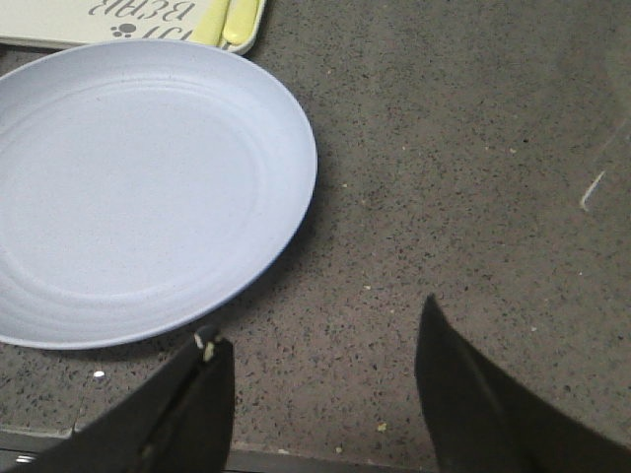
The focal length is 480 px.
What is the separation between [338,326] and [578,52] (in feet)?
1.019

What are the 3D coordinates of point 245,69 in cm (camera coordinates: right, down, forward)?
(-4.5, -10.5, 32.8)

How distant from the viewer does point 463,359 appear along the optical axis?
0.091 m

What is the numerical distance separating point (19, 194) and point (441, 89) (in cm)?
29.5

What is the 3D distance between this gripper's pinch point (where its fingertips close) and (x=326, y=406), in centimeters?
12.6

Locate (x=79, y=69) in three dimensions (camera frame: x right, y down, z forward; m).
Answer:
(-0.161, -0.107, 0.337)

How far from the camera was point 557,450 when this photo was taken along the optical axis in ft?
0.208

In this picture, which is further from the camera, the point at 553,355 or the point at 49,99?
the point at 49,99

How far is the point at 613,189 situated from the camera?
0.313 metres

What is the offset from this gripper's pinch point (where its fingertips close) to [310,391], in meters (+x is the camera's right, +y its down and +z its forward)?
(-0.004, 0.048, 0.118)

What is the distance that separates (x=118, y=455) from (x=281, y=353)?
0.183m

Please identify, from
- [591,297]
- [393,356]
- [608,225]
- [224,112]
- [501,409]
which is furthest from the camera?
[224,112]

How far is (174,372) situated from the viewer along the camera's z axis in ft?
0.294

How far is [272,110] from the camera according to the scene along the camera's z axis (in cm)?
31.9

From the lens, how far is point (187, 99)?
341mm

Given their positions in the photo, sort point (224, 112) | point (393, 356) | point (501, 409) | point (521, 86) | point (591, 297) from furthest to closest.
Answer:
point (521, 86)
point (224, 112)
point (591, 297)
point (393, 356)
point (501, 409)

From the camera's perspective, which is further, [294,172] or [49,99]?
[49,99]

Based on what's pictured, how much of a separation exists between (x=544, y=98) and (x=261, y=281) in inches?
9.95

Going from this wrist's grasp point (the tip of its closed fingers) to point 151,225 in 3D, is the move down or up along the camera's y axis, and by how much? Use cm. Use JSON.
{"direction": "up", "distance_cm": 3.2}

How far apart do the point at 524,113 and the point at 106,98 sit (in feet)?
0.971

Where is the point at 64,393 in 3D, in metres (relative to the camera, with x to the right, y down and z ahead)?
(-0.118, 0.080, 0.233)

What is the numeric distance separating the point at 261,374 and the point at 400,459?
0.074 meters

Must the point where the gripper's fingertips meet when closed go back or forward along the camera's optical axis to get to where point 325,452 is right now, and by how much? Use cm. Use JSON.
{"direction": "forward", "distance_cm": 10.3}

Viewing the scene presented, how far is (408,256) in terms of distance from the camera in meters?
0.280

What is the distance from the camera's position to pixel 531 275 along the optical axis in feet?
0.902

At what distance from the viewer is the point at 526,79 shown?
373mm

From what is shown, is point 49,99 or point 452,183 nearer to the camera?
point 452,183
